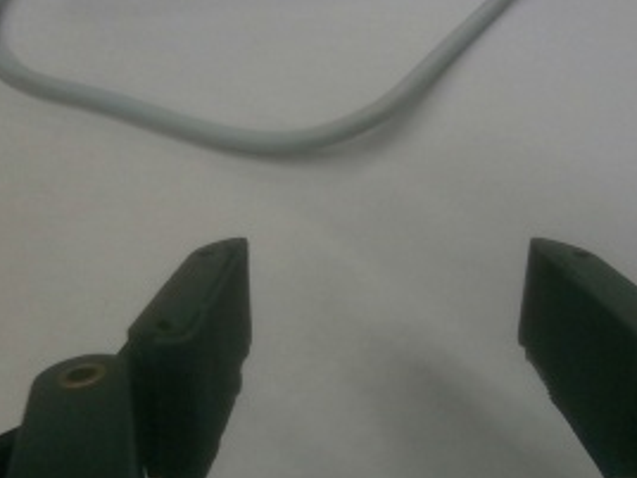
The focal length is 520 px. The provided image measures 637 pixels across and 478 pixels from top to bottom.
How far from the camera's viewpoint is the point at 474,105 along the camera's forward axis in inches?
7.25

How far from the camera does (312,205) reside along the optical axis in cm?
16.8

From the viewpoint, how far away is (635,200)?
0.160m

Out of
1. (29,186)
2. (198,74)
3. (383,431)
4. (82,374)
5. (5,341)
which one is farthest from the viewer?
(198,74)

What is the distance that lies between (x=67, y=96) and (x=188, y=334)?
0.541 ft

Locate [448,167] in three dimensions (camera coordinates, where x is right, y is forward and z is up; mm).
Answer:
(44, 171, 24)

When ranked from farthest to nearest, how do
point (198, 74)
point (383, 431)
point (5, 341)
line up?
point (198, 74)
point (5, 341)
point (383, 431)

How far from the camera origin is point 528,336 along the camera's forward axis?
0.095 meters

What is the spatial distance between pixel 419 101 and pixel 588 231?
0.074 meters

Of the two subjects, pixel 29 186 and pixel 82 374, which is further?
pixel 29 186

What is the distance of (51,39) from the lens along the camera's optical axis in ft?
0.721

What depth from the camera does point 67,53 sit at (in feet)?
0.704

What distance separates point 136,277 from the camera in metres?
0.160

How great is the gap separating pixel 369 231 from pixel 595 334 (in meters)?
0.092

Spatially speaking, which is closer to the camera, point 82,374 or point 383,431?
point 82,374

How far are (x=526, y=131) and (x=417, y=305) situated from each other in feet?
0.252

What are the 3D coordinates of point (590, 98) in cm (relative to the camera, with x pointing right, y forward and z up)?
(9.8, 18.2, 5.1)

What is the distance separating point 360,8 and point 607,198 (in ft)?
0.410

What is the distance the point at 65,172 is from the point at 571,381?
6.72 inches

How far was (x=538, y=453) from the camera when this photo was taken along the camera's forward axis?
0.414 feet

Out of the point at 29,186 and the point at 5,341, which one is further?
the point at 29,186

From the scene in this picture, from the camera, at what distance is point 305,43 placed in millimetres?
207

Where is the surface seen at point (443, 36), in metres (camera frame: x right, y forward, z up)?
(0.050, 0.203, 0.080)
